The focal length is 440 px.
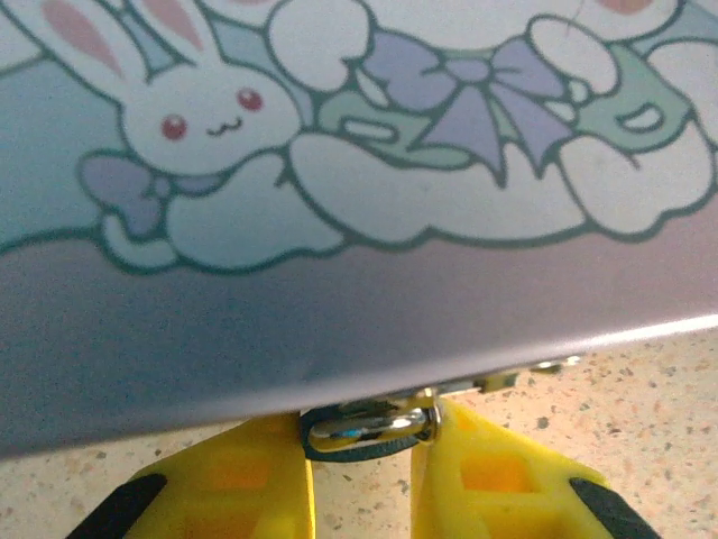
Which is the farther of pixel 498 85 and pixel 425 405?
pixel 425 405

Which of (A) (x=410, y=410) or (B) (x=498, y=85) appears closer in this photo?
(B) (x=498, y=85)

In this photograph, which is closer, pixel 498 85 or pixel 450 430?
pixel 498 85

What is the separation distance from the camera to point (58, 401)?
0.036 m

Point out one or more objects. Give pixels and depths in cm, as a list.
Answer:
- pale blue tin (337,281): 4.3 cm
- table (628,382): 13.8 cm
- padlock (367,428): 7.1 cm

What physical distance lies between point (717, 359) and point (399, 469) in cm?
11.6

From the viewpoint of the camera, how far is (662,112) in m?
0.053

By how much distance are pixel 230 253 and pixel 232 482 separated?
39 mm

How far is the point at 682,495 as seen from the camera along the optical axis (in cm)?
13.4

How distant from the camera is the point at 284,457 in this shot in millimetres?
68

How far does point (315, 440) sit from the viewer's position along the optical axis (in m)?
0.071

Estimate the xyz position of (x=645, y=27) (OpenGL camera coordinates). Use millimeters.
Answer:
(38, 32, -57)

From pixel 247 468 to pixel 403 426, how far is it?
26 mm

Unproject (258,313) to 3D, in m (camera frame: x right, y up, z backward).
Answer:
(-0.009, -0.004, -0.040)

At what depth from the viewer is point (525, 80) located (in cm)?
5.2

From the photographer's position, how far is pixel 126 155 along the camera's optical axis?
0.140 ft

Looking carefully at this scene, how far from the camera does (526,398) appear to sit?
0.426 ft

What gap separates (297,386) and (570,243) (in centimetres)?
3.2
